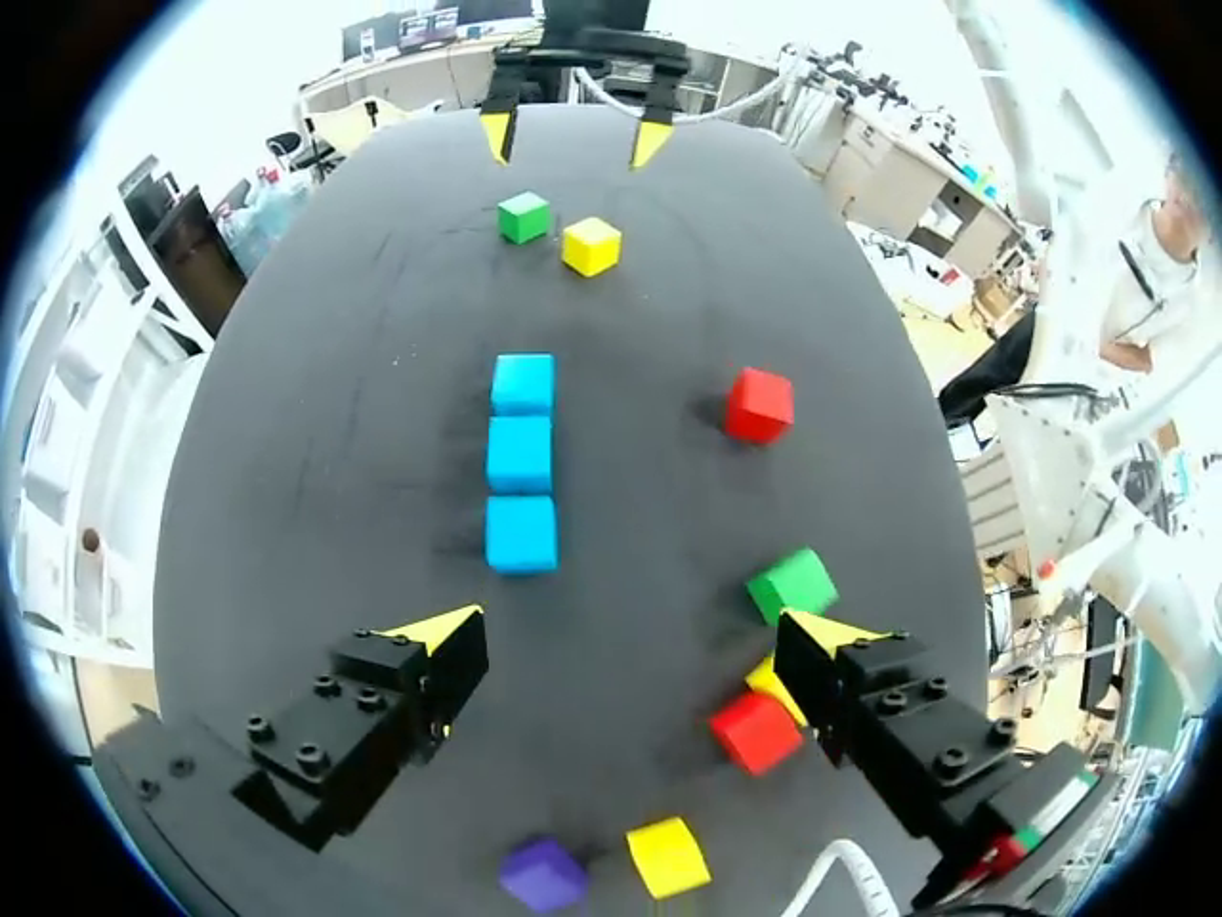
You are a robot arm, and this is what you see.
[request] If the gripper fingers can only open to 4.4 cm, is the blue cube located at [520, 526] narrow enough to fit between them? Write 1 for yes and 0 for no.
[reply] 1
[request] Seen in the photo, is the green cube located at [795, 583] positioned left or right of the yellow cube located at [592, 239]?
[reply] right
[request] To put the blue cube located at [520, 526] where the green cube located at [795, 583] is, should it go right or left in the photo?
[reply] right
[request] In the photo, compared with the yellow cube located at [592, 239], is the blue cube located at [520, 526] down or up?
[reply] down
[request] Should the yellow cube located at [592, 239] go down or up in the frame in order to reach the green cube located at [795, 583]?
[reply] down
